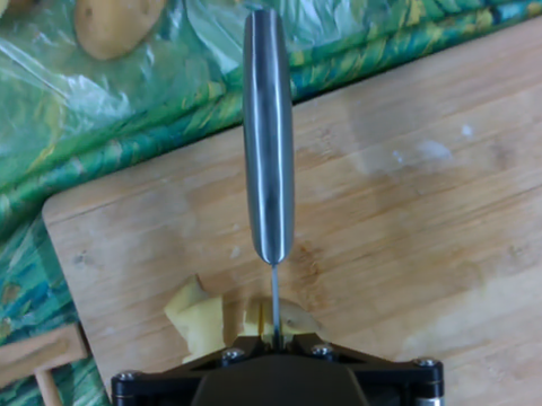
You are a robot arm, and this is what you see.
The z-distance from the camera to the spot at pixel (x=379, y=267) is 25 cm.
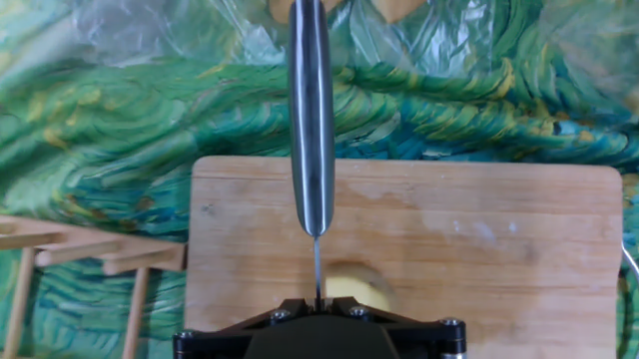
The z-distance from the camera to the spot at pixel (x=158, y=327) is 37 cm.
